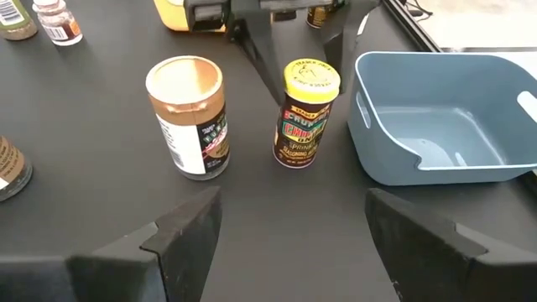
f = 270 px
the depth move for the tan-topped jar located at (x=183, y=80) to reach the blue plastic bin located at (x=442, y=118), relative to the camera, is farther
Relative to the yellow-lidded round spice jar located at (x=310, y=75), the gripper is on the left.
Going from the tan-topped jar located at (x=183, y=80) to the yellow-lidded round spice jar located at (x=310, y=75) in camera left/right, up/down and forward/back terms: 0.101 meters right, 0.009 meters up and 0.019 meters forward.
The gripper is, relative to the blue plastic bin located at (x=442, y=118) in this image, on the left.
